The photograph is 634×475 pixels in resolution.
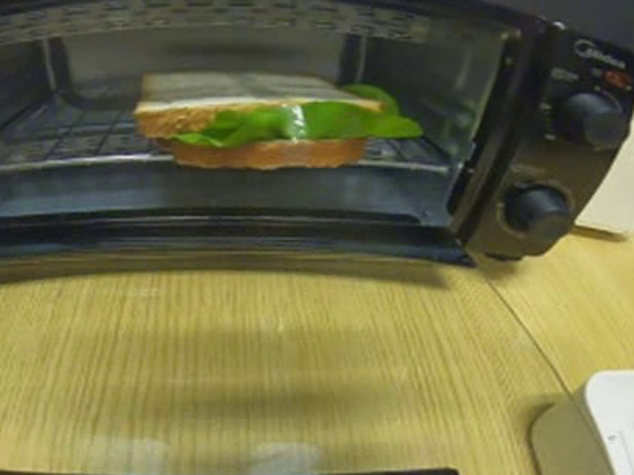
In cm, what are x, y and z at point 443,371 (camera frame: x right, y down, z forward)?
(6.3, 7.0, 23.4)

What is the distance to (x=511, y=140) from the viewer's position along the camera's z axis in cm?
22.8

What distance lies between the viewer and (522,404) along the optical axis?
225 mm

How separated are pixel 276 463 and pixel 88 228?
6.32 inches

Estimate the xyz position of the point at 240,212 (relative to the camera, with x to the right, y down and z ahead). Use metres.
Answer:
(-0.038, -0.015, 0.260)

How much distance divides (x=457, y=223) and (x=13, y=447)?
0.250m

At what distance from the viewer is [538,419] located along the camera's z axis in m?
0.205

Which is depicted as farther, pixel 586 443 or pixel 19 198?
pixel 19 198

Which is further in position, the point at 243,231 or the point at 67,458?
the point at 243,231

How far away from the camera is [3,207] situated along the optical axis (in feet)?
0.786

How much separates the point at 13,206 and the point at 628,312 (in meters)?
0.392

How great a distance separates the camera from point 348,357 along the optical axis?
0.757ft

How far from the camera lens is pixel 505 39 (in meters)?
0.200

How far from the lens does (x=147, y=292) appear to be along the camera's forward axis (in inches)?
9.82

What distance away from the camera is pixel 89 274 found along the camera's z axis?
25.5cm

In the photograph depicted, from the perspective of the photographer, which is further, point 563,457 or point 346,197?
point 346,197

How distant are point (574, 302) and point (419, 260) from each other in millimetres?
125

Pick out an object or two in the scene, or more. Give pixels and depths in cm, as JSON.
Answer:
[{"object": "black toaster oven", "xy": [228, 114], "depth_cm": 20.8}]
